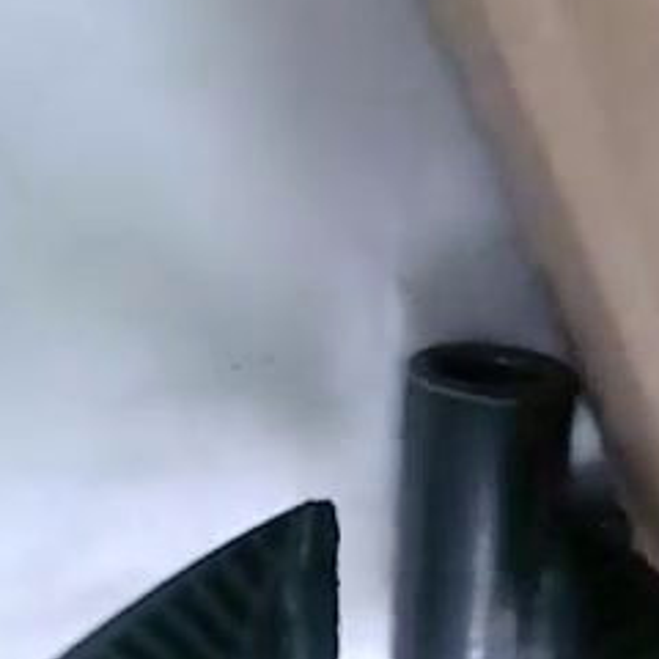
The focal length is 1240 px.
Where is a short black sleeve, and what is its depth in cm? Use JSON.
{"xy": [481, 517], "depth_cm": 11.3}
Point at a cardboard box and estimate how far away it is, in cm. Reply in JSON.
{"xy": [605, 50], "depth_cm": 11.2}
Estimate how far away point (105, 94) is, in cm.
10.9
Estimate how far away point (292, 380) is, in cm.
12.0
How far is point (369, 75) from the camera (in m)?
0.110
